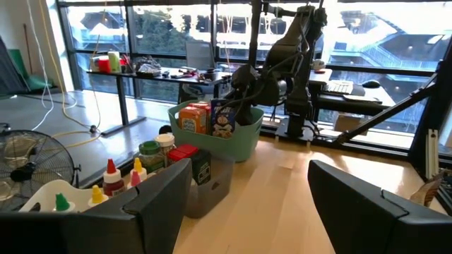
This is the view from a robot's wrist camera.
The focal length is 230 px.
Say right or left: where is the small bottle at [97, 196] relative to the gripper jaws in the photo?
left

What displacement of the tiny bottle at [61, 201], in camera-frame left/right, up/down and forward/back, would make it coincide with the small bottle at [97, 196]? Give it in millimetres. A rough figure will do. Count right and down and forward as positive.
[37, -1, 21]

